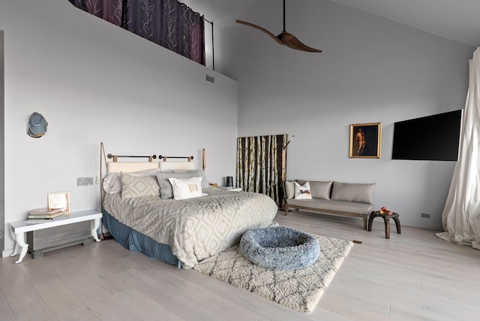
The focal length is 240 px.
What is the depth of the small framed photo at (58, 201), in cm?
301.8
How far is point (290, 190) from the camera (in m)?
4.883
